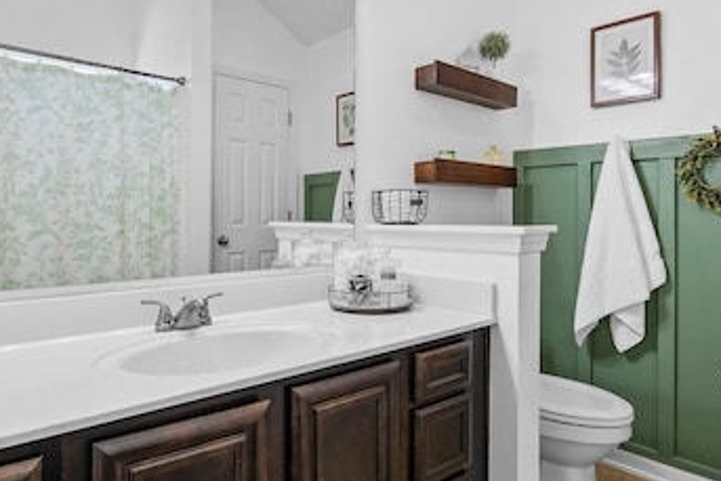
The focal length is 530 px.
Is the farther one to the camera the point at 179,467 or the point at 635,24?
the point at 635,24

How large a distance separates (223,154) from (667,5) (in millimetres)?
2014

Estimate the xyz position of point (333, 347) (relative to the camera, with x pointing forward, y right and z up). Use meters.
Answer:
(1.33, -0.07, -0.26)

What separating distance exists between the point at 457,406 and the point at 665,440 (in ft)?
4.32

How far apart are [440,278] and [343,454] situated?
2.39 ft

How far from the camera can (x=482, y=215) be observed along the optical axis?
2668 millimetres

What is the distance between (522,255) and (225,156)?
99cm

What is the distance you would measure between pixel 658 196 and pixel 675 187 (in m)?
0.07

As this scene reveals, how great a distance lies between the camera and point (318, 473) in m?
1.25

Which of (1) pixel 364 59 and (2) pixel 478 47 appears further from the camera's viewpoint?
(2) pixel 478 47

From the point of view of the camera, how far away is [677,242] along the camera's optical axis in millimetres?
2267

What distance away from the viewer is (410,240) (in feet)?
6.39

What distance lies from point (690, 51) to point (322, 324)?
1.94 m

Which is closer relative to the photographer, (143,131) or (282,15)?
(143,131)

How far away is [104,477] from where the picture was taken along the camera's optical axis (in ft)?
3.02

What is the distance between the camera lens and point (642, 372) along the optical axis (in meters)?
2.39

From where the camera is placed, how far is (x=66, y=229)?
1434mm

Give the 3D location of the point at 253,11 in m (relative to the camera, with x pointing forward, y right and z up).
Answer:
(1.78, -0.37, 0.79)

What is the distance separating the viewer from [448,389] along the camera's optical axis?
5.15 feet

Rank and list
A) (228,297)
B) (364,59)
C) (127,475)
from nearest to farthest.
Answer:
(127,475)
(228,297)
(364,59)

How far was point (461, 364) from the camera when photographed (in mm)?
1603

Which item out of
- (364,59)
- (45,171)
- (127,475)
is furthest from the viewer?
(364,59)

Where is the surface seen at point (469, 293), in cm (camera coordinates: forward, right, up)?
(175, 36, -17)
